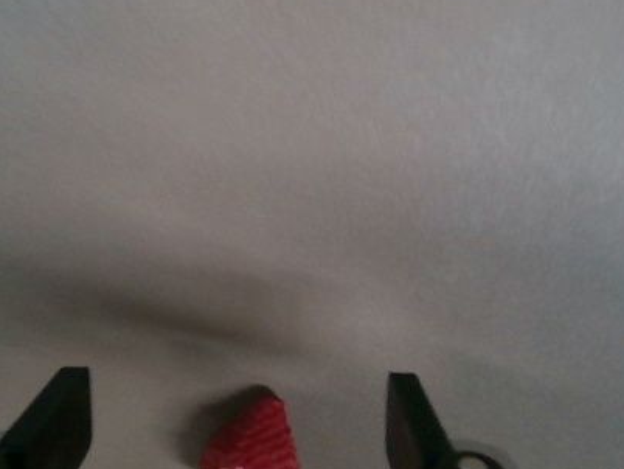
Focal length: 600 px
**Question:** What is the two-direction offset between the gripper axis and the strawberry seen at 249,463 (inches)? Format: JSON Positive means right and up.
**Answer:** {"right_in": 0.1, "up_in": -1.0}

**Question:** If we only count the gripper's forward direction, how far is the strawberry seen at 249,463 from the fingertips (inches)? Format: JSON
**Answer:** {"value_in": 0.7}

